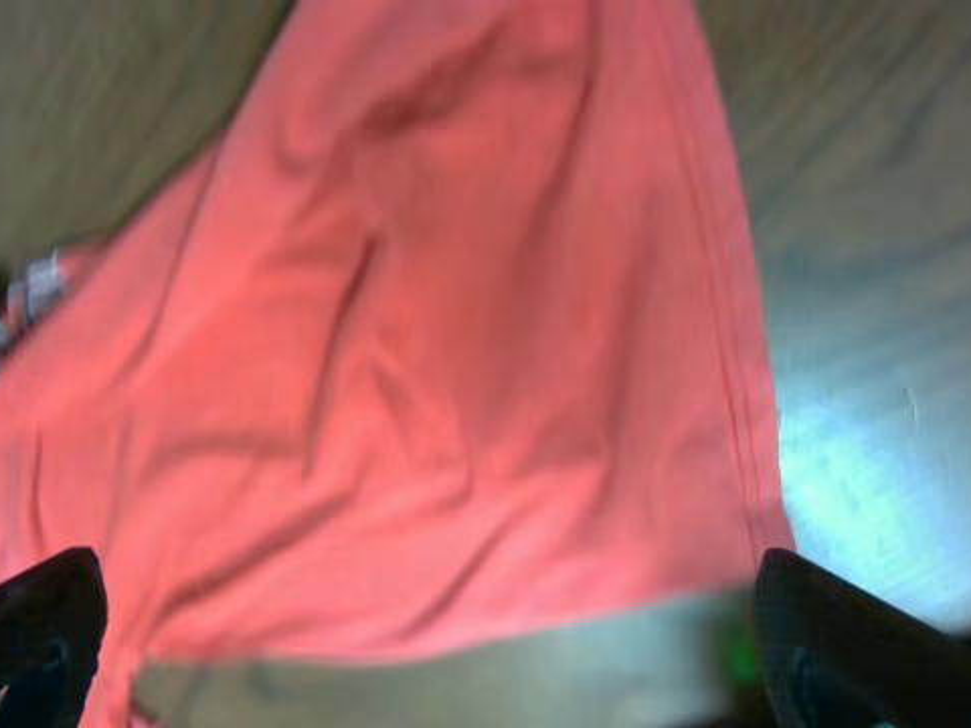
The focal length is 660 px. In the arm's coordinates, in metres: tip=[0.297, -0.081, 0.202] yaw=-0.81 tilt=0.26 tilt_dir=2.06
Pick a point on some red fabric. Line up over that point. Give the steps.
Red fabric: pixel (379, 405)
Going straight down, the gripper lands at: (548, 274)
Gap right in the image ≈ -0.082 m
Gap up in the image ≈ -0.074 m
Image right, in the arm's axes = (cos(yaw), sin(yaw)) = (cos(-0.81), sin(-0.81)) = (0.689, -0.724)
Image up, in the arm's axes = (-sin(yaw), cos(yaw)) = (0.724, 0.689)
Move = gap right × image right + gap up × image up = -0.082 × (0.689, -0.724) + (-0.074) × (0.724, 0.689) = (-0.110, 0.008) m
New position = tip + move = (0.297, -0.081) + (-0.110, 0.008) = (0.187, -0.073) m
Distance to move = √((-0.110)² + 0.008²) = 0.110 m
Lined up to begin with (within 0.02 m)? 0.110 ≥ 0.02, so no
